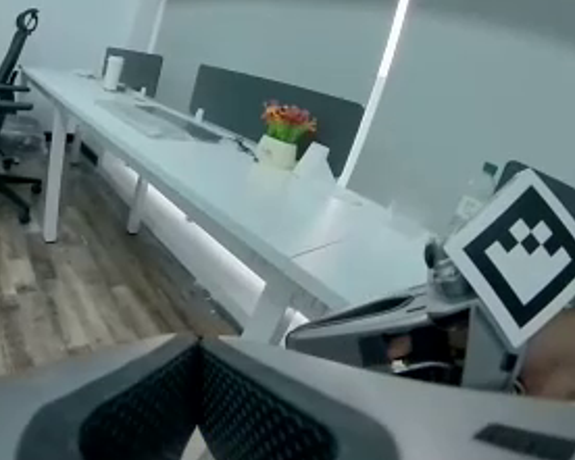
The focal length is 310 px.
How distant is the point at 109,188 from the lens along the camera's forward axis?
2013mm

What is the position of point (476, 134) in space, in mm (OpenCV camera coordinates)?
(642, -295, 1008)

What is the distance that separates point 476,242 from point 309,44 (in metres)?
1.399

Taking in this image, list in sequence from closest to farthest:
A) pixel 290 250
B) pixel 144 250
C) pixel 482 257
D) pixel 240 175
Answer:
pixel 482 257 → pixel 290 250 → pixel 240 175 → pixel 144 250

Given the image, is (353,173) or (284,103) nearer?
(284,103)

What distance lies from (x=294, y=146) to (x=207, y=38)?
4.043 ft

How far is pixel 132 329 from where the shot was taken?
1.090 metres

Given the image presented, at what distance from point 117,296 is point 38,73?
1.364 meters

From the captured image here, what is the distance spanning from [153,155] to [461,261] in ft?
2.022

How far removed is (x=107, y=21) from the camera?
2.010m

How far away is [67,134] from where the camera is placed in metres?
2.394

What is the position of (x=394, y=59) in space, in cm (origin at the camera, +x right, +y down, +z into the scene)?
(43.4, -62.4, 111.1)

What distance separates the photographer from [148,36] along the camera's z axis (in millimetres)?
1897

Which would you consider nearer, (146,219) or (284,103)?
(284,103)

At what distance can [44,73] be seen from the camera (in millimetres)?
1350

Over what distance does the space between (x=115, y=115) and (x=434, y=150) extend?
108.4 centimetres

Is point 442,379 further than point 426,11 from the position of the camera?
No

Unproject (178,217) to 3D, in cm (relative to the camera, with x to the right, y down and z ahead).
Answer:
(-67.6, -7.0, 188.5)

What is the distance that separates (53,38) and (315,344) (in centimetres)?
301.7

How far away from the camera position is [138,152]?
611 mm

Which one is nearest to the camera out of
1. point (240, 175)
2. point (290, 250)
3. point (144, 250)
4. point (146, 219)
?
point (290, 250)

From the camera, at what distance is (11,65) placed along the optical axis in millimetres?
1356

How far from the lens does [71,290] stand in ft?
3.572
